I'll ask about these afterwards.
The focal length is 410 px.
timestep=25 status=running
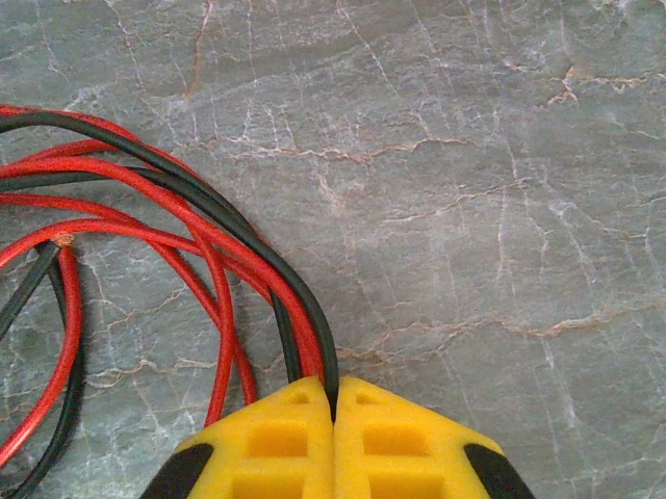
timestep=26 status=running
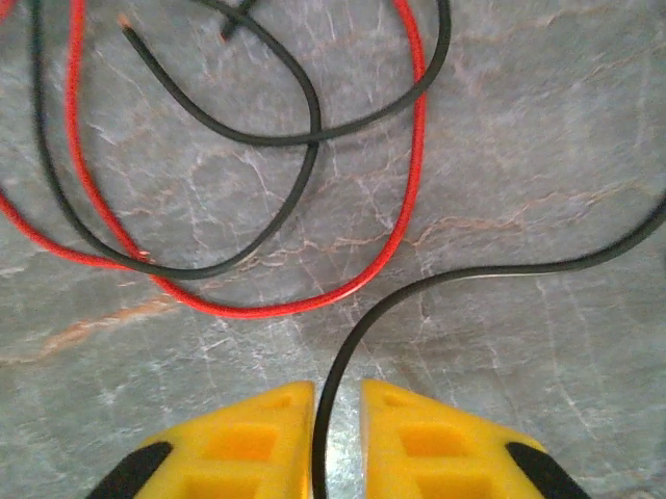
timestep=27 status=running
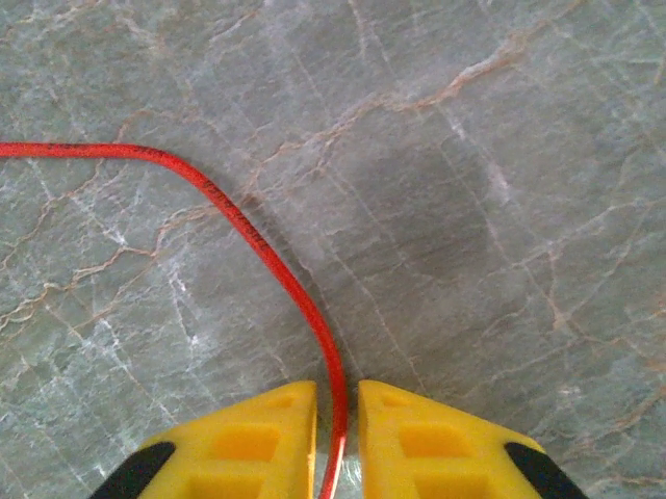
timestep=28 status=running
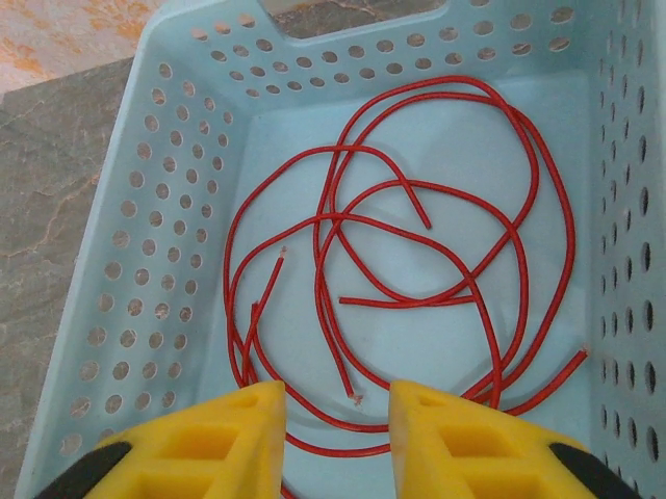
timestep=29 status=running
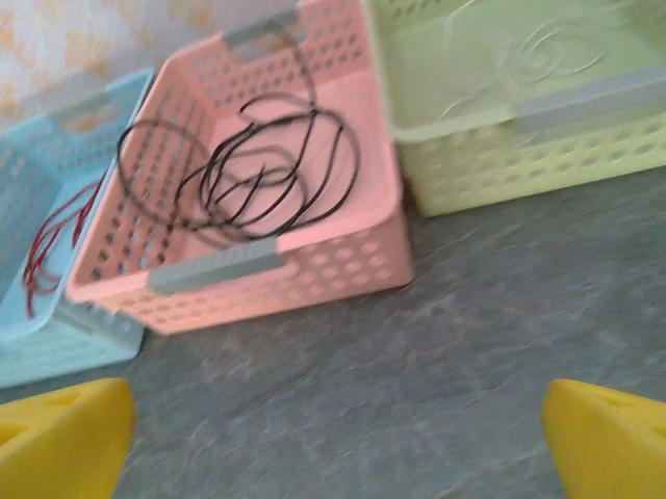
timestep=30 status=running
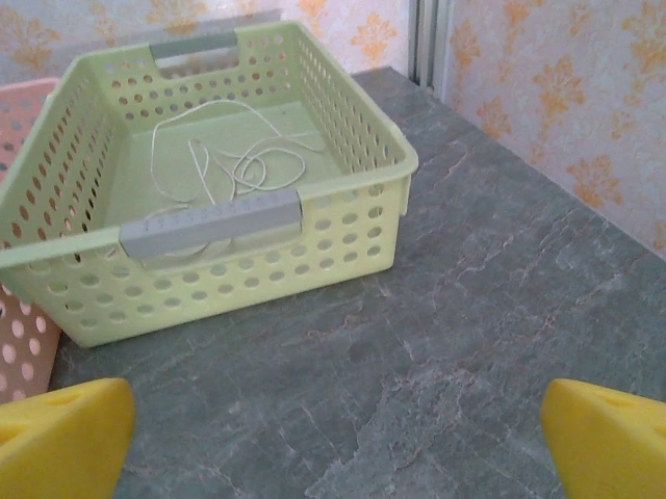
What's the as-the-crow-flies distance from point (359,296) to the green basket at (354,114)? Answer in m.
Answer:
Measured point to point, point (359,296) and the green basket at (354,114) are 0.123 metres apart.
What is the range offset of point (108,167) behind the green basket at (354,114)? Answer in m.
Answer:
The camera's distance to point (108,167) is greater than its distance to the green basket at (354,114) by 0.076 metres.
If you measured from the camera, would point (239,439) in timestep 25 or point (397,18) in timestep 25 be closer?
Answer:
In the comparison between point (239,439) in timestep 25 and point (397,18) in timestep 25, the closer to the camera is point (239,439) in timestep 25.
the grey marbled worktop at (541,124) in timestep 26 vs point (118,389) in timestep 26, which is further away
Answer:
Looking at the grey marbled worktop at (541,124) in timestep 26 and point (118,389) in timestep 26, the one further back is point (118,389) in timestep 26.
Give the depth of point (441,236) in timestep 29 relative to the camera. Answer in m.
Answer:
From the look of it, point (441,236) in timestep 29 is 0.275 metres from the camera.
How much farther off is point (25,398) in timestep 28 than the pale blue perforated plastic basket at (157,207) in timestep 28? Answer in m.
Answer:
With the pale blue perforated plastic basket at (157,207) in timestep 28 set to zero depth, point (25,398) in timestep 28 sits at 0.092 metres.
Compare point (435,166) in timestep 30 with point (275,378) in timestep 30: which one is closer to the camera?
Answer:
Of point (435,166) in timestep 30 and point (275,378) in timestep 30, the lower depth value goes to point (275,378) in timestep 30.
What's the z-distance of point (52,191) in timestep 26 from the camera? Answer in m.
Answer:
The photo places point (52,191) in timestep 26 at a depth of 0.134 metres.
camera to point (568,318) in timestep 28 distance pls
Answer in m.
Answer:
Looking through the camera, point (568,318) in timestep 28 is about 0.164 metres away.
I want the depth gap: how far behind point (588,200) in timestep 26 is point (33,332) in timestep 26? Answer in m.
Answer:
Compared with point (588,200) in timestep 26, point (33,332) in timestep 26 is farther from the lens by 0.026 metres.
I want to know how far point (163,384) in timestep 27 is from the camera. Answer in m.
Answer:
Along the camera's viewing axis, point (163,384) in timestep 27 is 0.102 metres out.
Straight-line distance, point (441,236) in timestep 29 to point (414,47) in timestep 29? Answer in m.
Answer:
Measured in 3D, the distance from point (441,236) in timestep 29 to point (414,47) in timestep 29 is 0.239 metres.
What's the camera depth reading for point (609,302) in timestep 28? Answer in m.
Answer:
The camera depth at point (609,302) in timestep 28 is 0.136 metres.
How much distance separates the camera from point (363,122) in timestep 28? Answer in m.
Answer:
The depth of point (363,122) in timestep 28 is 0.228 metres.
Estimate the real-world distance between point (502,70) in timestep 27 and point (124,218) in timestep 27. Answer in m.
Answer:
The distance from point (502,70) in timestep 27 to point (124,218) in timestep 27 is 0.091 metres.
